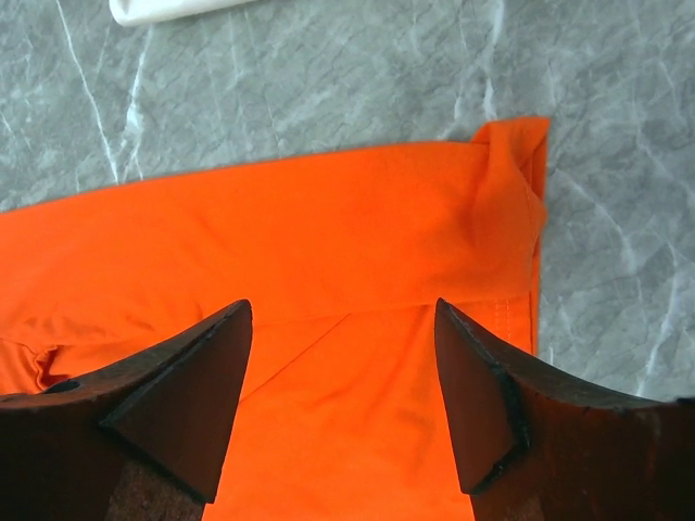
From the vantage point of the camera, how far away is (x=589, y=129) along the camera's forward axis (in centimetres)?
20.8

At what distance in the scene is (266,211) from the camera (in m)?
0.252

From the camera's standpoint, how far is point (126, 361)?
92 mm

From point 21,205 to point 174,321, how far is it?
148 mm

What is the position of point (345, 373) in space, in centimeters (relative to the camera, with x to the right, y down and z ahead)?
(-0.6, 7.0, 25.7)

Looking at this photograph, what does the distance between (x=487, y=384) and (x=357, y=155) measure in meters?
0.170

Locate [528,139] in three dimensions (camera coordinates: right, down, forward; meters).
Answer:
(0.084, -0.058, 0.208)

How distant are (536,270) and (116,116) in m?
0.273

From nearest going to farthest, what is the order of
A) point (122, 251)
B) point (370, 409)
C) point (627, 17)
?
point (627, 17), point (370, 409), point (122, 251)

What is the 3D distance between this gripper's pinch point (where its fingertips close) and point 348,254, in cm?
9.4

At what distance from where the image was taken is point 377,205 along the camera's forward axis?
0.233 metres

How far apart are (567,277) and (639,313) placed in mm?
39

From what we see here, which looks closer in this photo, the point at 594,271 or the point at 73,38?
the point at 594,271

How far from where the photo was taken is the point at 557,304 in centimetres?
22.5

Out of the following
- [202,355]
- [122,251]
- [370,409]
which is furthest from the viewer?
[122,251]

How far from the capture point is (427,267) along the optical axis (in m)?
0.229

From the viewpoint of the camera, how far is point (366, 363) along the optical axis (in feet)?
0.830

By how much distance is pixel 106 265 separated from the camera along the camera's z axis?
288mm

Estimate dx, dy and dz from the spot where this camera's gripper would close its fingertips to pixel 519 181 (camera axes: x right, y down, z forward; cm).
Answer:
(8.4, -5.5, 5.6)

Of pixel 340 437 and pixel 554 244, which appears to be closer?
pixel 554 244

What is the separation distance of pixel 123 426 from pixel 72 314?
281mm

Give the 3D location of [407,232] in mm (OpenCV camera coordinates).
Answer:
(28, -14, 230)

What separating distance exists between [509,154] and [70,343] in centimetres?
30.9

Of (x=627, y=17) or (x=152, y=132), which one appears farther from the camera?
(x=152, y=132)

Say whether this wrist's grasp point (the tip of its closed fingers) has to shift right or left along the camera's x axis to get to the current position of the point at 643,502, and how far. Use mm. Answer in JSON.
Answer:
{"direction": "right", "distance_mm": 36}

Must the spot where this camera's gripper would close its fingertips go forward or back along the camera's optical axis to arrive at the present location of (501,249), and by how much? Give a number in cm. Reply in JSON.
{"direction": "forward", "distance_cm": 6.8}

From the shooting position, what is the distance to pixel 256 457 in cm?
28.3
